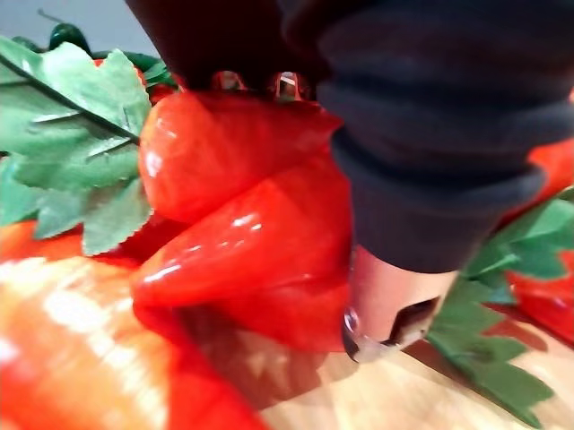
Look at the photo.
camera to point (184, 350) longer than camera to point (485, 30)? (yes/no)
=> Yes.
Depth to point (343, 142), please. Tell me briefly.
=> Roughly 63 mm from the viewpoint.
In this picture, how far from the camera is point (150, 356)? Tell me briefly.
=> That's 109 mm.
Tell me the distance from the viewpoint to point (500, 191). Tell me briefly.
=> It's about 53 mm away.
